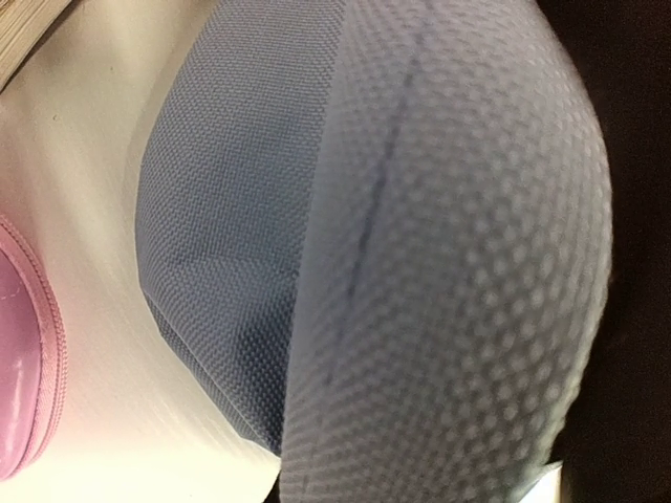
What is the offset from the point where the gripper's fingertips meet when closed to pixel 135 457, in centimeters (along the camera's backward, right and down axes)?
(-1.7, -7.6, 3.3)

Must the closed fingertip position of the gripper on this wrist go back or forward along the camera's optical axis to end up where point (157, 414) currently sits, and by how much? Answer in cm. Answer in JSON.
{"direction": "forward", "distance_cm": 2.0}

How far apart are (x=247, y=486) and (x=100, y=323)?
0.096 m

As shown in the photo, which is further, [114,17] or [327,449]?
[114,17]

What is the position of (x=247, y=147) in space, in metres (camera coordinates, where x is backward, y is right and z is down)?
(-0.102, -0.023, -0.029)

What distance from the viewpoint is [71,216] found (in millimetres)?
95

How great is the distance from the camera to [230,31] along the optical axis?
10.0 centimetres

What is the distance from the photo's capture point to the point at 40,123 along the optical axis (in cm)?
8.6

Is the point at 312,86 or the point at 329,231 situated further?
the point at 312,86

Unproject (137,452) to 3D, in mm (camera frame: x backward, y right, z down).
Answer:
(-111, -74, 82)

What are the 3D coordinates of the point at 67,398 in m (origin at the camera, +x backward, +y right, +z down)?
(-0.098, -0.095, 0.056)

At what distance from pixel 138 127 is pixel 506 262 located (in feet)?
0.358

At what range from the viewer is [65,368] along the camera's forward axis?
0.095 metres

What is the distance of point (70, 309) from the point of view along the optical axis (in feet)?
0.320

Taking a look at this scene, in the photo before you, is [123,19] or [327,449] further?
[123,19]

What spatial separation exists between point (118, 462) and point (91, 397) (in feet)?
0.105

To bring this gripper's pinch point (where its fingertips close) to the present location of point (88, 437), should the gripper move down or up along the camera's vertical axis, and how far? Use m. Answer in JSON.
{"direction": "down", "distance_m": 0.022}

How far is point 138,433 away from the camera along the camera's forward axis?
111 millimetres

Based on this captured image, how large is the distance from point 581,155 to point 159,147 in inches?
4.33

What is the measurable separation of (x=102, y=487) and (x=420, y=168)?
0.543 ft

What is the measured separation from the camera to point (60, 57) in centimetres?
8.4

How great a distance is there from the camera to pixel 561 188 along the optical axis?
4.6cm

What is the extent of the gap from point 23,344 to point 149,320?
1.81 inches

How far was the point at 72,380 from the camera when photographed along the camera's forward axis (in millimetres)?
99

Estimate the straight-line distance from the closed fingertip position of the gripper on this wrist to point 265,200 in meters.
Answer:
0.068
